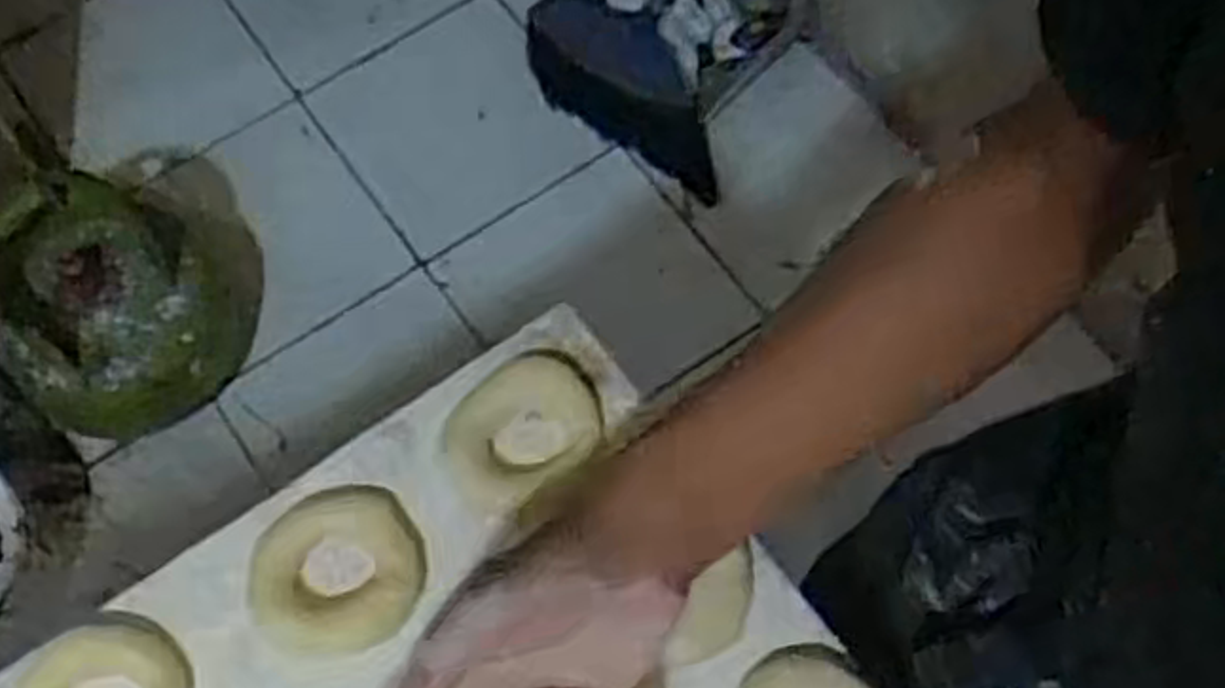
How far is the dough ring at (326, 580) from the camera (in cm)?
55.8
